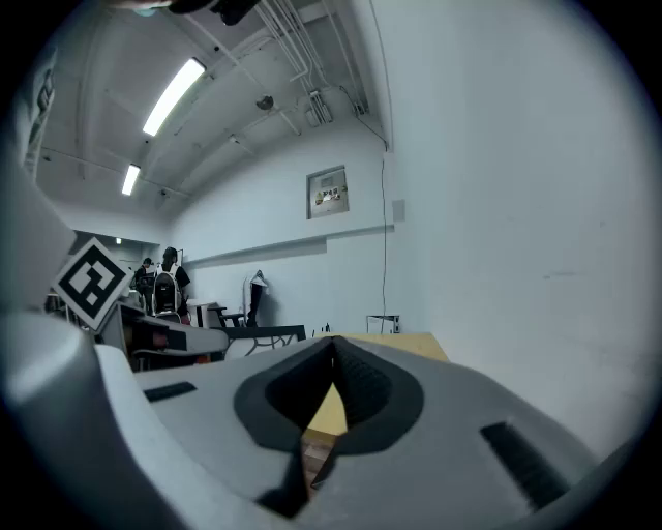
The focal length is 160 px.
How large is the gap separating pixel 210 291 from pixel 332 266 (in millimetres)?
2243

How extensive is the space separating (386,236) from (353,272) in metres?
0.439

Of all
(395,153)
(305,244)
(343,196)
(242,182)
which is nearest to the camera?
(395,153)

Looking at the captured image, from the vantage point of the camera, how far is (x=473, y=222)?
0.304m

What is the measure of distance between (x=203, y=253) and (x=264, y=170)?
5.541ft

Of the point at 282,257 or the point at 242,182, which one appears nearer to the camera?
the point at 282,257

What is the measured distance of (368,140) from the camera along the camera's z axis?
1.395 m

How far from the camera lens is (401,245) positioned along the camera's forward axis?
4.104 feet

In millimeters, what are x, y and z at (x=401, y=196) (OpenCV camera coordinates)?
(559, -523, 1145)

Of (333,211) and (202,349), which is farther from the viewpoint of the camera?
(333,211)

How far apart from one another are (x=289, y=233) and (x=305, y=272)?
1.501 feet

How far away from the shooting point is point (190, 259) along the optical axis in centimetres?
234.1

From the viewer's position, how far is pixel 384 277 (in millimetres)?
1295

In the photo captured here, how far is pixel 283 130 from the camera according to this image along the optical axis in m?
1.755

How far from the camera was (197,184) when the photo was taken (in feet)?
7.937

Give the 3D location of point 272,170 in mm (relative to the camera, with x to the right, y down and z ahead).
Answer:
(-791, -1198, 1820)

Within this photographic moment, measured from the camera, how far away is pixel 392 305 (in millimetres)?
1265

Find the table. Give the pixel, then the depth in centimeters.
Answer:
[404,346], 56.2 centimeters
